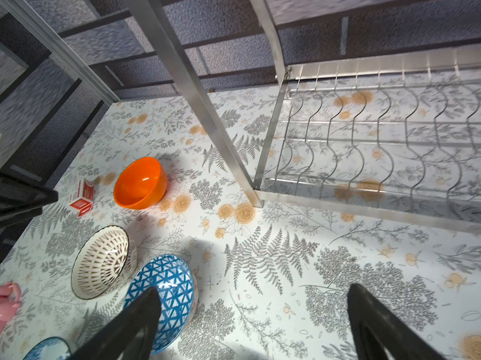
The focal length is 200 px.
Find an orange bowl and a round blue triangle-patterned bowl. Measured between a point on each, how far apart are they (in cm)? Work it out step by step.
Orange bowl: pixel (140, 188), depth ≈ 46.2 cm
Round blue triangle-patterned bowl: pixel (166, 273), depth ≈ 33.8 cm
Gap across the image ≈ 17.1 cm
Depth gap = 46.2 - 33.8 = 12.4 cm
Straight-line distance = sqrt(gap across the image^2 + depth gap^2) = sqrt(17.1^2 + 12.4^2) = 21.1 cm
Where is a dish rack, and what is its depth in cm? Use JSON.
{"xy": [400, 136], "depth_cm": 36.1}
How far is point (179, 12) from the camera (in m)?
0.480
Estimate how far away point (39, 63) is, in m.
0.575
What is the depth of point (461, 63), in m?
0.341
